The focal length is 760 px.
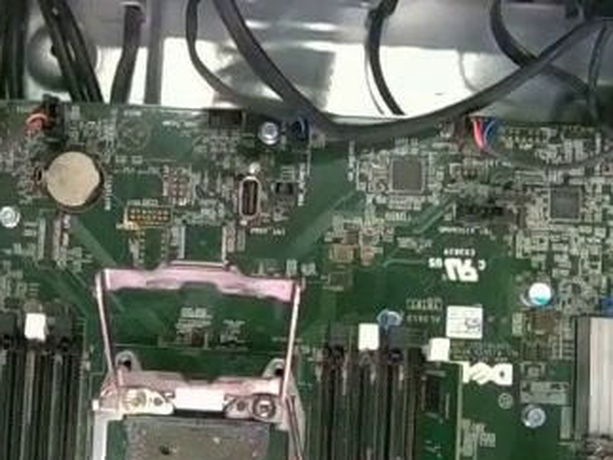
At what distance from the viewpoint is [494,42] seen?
307 millimetres

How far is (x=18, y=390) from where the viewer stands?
0.849 ft

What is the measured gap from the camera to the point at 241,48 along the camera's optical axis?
9.03 inches

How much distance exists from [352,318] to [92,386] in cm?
9.7

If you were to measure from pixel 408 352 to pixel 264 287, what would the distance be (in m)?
0.056

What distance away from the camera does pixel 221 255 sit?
0.274 m

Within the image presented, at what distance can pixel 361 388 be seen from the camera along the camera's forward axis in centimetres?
26.9

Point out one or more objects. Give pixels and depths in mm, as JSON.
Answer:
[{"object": "cpu cover", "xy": [202, 316], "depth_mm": 271}]

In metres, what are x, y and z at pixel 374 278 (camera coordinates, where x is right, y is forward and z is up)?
(0.024, 0.278, -0.018)

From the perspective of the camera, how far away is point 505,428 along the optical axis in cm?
27.4

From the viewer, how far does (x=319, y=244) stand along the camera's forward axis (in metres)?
0.278

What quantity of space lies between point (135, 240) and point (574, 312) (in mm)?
162

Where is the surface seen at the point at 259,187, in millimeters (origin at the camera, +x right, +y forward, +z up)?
(-17, 265, 15)

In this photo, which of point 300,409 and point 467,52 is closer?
point 300,409

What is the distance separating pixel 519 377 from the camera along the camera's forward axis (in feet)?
0.910

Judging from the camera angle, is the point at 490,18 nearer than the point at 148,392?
No

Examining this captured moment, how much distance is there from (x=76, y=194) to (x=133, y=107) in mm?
40

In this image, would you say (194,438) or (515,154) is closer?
(194,438)
